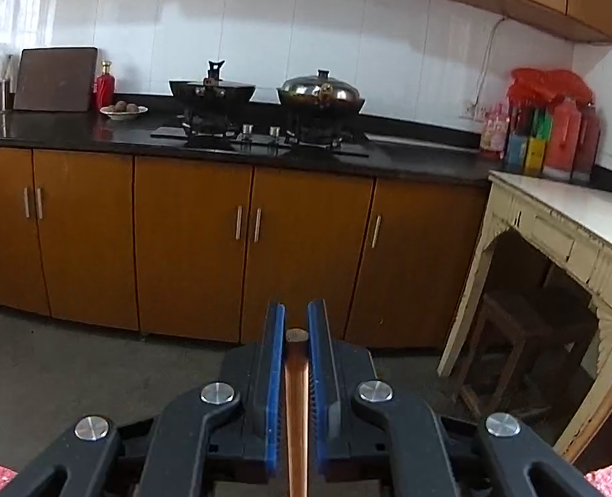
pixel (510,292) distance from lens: 1.22 m.
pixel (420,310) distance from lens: 1.47 m.
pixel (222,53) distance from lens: 1.53 m.
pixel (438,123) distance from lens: 1.73 m.
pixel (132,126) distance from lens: 1.33 m.
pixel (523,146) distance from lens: 1.61 m.
